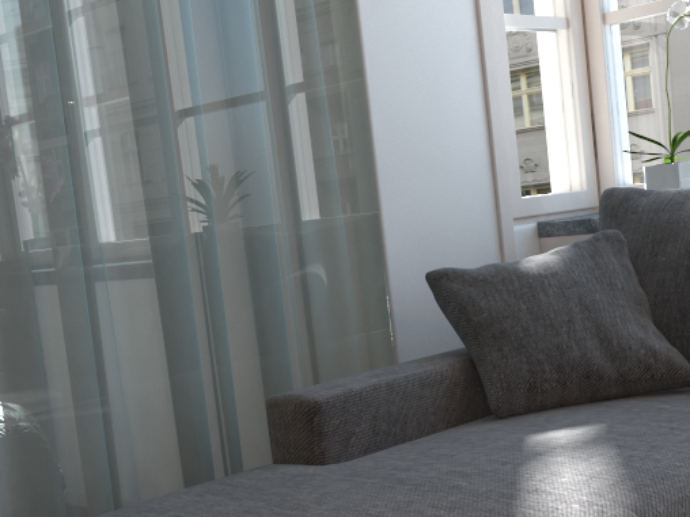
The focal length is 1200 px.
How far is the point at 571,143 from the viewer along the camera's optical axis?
2182 centimetres

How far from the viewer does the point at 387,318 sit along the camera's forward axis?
296 cm

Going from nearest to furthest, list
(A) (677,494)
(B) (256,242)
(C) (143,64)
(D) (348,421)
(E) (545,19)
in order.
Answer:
(A) (677,494) → (D) (348,421) → (C) (143,64) → (B) (256,242) → (E) (545,19)

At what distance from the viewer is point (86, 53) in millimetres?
2406

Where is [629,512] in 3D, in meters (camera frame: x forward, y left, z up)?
(1.71, -0.41, -0.37)

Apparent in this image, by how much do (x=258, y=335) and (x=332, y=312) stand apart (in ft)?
0.76

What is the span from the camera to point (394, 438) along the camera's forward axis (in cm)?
242

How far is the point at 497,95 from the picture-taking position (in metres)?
3.28

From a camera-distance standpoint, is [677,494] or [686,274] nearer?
[677,494]

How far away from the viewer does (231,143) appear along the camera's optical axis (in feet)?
8.68

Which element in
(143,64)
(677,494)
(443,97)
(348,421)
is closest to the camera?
(677,494)

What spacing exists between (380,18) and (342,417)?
112 centimetres

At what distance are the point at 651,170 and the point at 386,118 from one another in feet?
2.47

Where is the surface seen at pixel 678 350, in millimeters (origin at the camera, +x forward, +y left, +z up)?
(2610, -734, -203)

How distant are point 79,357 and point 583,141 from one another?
1.80 metres

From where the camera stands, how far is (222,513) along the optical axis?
6.30 feet

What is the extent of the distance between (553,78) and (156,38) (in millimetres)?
37483

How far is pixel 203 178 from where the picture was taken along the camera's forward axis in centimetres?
259

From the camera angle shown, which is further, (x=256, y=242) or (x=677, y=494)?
(x=256, y=242)

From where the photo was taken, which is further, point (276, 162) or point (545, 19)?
point (545, 19)

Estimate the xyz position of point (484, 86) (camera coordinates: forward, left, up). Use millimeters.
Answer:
(3260, -375, 460)

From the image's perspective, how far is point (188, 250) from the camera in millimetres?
2547

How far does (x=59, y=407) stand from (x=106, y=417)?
108 millimetres
